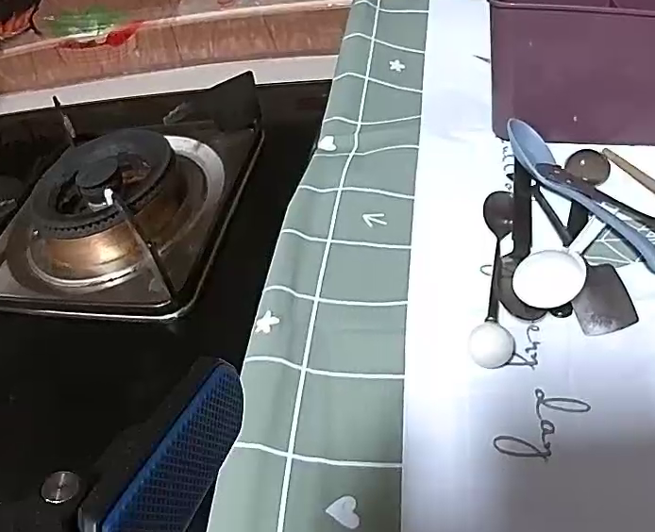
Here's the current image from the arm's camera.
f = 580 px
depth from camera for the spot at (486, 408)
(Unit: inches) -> 10.0 inches
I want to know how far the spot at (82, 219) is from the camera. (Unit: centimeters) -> 35.4 centimeters
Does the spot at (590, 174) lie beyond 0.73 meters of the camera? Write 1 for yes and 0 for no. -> 0
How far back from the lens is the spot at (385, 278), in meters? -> 0.325 meters
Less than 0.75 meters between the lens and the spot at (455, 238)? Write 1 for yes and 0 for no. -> 1
